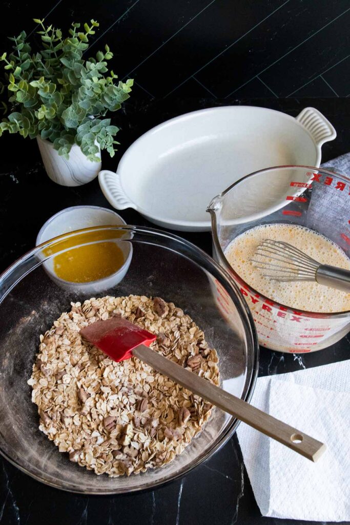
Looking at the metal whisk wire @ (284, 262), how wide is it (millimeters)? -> My estimate is 45 mm.
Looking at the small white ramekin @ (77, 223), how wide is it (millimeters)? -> My estimate is 115 mm.
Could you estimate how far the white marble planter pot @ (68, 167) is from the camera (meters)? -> That's 1.040 m.
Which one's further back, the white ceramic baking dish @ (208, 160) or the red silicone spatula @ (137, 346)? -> The white ceramic baking dish.
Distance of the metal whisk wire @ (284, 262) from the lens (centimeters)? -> About 92.4 cm.
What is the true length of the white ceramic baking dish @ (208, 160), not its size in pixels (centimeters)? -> I'd guess 33.0 cm.
